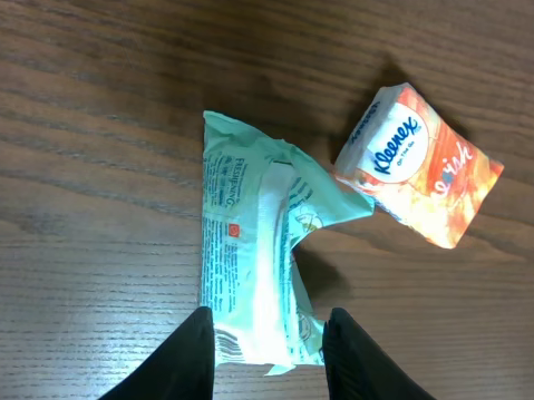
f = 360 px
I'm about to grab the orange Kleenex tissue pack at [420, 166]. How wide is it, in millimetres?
About 49 millimetres, judging by the image.
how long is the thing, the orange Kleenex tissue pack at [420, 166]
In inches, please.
around 2.9 inches
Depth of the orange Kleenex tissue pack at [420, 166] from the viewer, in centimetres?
Estimated at 16.5 centimetres.
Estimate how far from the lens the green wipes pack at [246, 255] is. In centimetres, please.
Around 14.0 centimetres.
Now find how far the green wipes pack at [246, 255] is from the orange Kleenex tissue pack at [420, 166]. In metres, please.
Looks like 0.090 metres.
